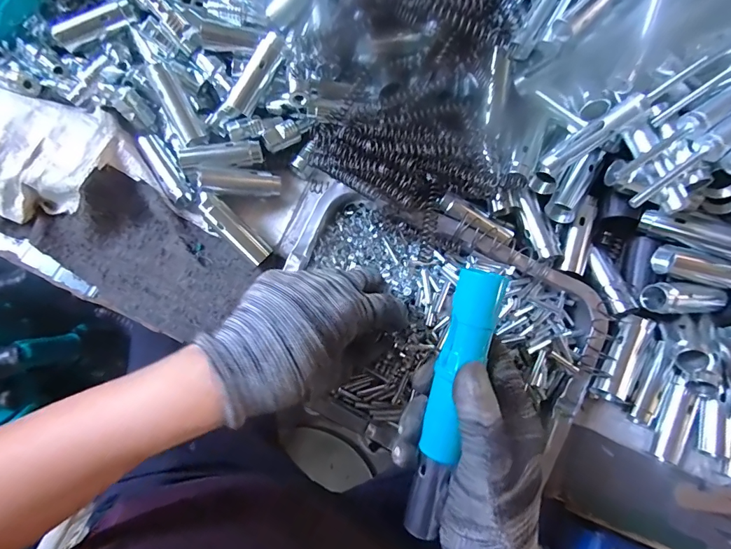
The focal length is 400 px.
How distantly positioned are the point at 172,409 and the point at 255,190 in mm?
201

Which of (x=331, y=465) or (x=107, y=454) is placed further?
(x=331, y=465)

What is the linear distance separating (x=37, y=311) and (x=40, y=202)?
285mm

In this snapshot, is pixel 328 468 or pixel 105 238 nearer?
pixel 105 238

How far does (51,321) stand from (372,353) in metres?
0.520

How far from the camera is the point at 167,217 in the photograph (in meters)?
0.364

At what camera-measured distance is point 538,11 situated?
0.292m

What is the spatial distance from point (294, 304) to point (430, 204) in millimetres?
150

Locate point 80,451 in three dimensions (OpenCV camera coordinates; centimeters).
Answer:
(-16.1, 10.0, 22.6)

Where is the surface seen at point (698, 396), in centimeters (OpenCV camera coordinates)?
(26.2, 9.6, 31.5)

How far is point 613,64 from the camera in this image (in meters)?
0.287

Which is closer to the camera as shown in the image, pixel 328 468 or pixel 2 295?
pixel 2 295

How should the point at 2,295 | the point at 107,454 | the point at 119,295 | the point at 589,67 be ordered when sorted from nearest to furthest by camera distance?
the point at 107,454 → the point at 589,67 → the point at 119,295 → the point at 2,295

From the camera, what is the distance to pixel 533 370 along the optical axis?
302 millimetres

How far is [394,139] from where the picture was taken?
1.128 ft

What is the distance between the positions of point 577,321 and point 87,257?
0.435 meters

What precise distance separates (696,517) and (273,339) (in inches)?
14.26

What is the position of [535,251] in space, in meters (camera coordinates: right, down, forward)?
(0.141, -0.019, 0.331)

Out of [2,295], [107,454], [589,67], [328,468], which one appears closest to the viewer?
[107,454]

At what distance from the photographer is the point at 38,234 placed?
0.359 meters

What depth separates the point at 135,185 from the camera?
1.189 feet

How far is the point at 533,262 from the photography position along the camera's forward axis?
0.328 m

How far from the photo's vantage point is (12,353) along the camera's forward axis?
45.0 cm
